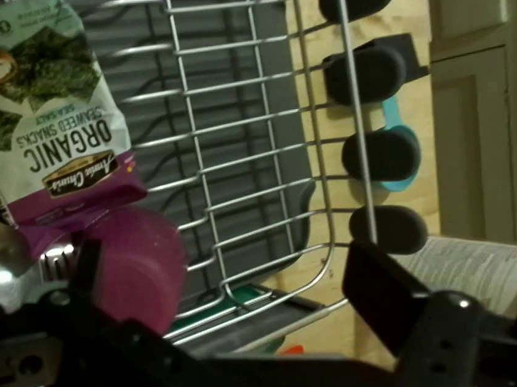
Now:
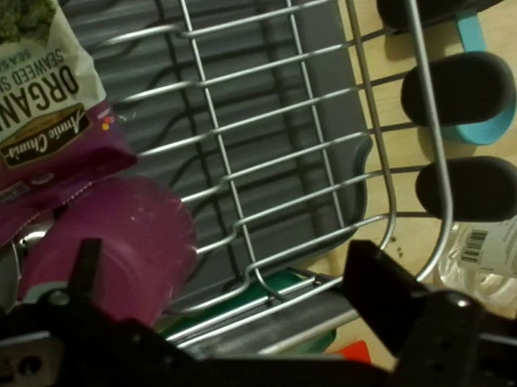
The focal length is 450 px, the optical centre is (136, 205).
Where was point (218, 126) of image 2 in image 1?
[202, 168]
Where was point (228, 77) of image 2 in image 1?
[212, 129]
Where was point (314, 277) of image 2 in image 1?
[271, 291]
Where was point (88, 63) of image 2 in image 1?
[121, 120]
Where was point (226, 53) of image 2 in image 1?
[209, 107]
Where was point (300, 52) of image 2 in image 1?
[267, 113]
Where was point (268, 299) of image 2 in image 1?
[235, 308]
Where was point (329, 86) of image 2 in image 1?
[286, 140]
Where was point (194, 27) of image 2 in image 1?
[189, 87]
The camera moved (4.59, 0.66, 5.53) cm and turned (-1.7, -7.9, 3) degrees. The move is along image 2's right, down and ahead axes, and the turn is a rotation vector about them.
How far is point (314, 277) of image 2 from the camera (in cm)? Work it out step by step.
Match in image 1: (271, 291)
Lens distortion: small
Without the rotation = (271, 291) rotated by (1.7, 7.9, -3) degrees = (345, 272)
Shift in x = 345 - 314 = 31 px
Pixels from centre = 345 - 136 = 209 px
Depth = (focal length * move right - pixels from centre * move ahead) / shift = (450 * 4.59 - 209 * 5.53) / 31 = (2065.5 - 1155.77) / 31 = 909.73 / 31 = 29.3 cm
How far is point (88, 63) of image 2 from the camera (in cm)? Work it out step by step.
Match in image 1: (121, 120)
Lens distortion: small
Without the rotation = (121, 120) rotated by (1.7, 7.9, -3) degrees = (178, 105)
Shift in x = 178 - 88 = 90 px
Pixels from centre = 178 - 136 = 42 px
Depth = (focal length * move right - pixels from centre * move ahead) / shift = (450 * 4.59 - 42 * 5.53) / 90 = (2065.5 - 232.26) / 90 = 1833.24 / 90 = 20.4 cm
